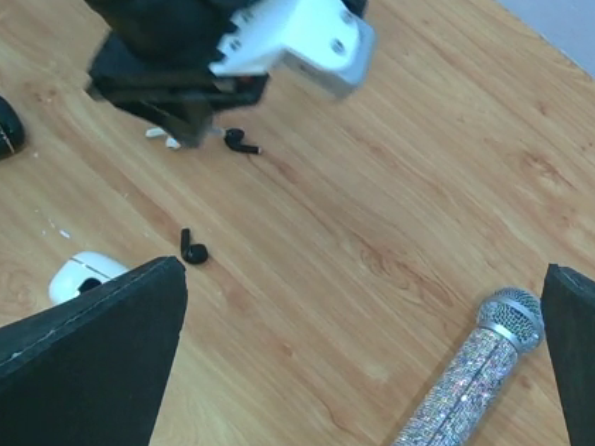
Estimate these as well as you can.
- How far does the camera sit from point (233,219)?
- 47.6cm
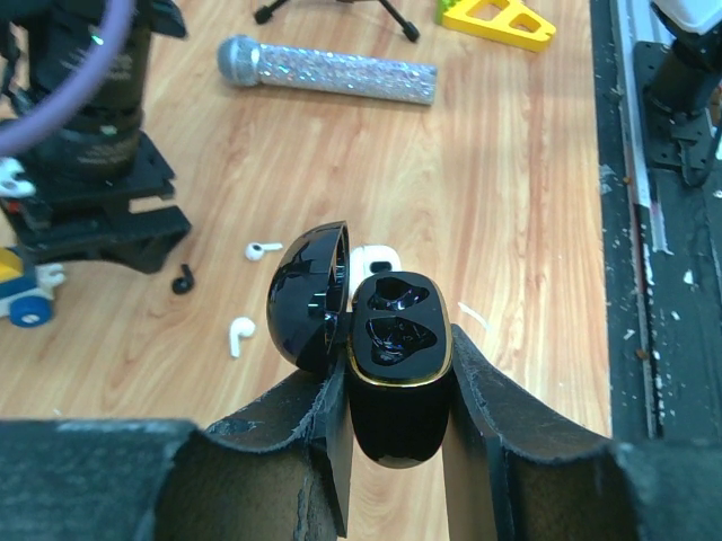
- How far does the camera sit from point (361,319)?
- 11.3cm
